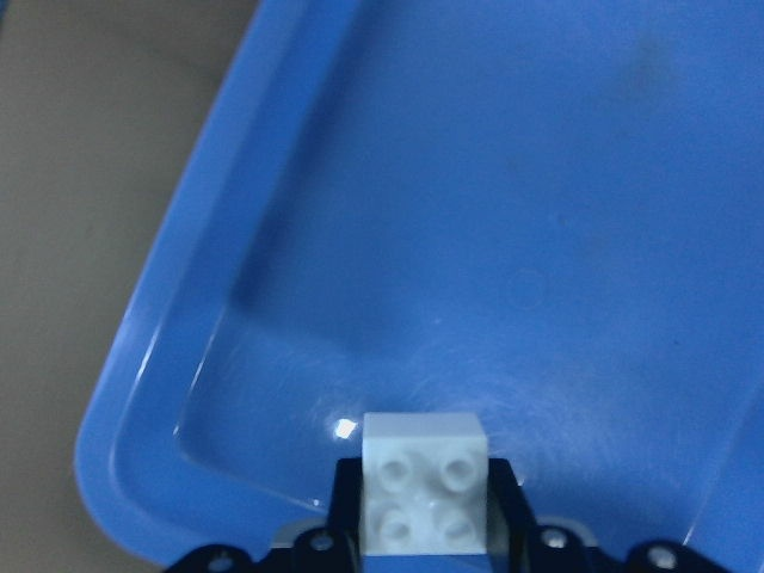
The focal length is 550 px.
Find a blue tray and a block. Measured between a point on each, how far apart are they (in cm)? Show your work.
Blue tray: pixel (486, 208), depth ≈ 21.7 cm
Block: pixel (425, 460), depth ≈ 14.6 cm
Gap in the image plane ≈ 8.2 cm
Depth gap = 21.7 - 14.6 = 7.1 cm
Straight-line distance = √(gap in the image plane² + depth gap²) = √(8.2² + 7.1²) = 10.8 cm
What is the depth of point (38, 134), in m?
0.208
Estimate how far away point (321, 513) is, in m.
0.227
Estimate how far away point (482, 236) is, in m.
0.218
